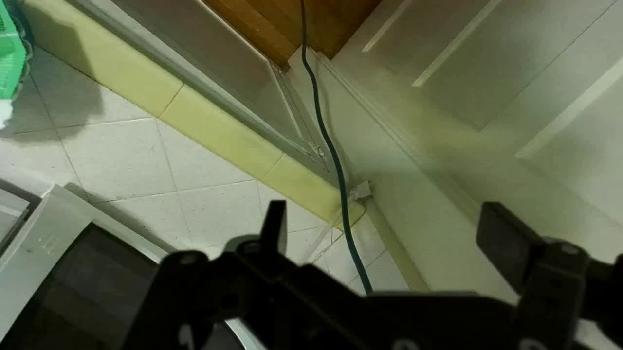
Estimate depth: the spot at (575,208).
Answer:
It's roughly 48.4 centimetres from the lens.
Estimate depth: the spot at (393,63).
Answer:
It's roughly 99.1 centimetres from the lens.
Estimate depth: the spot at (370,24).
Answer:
It's roughly 122.1 centimetres from the lens.
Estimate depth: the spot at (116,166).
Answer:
It's roughly 44.9 centimetres from the lens.
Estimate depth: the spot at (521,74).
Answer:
It's roughly 65.7 centimetres from the lens.
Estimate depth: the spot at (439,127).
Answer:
It's roughly 74.3 centimetres from the lens.
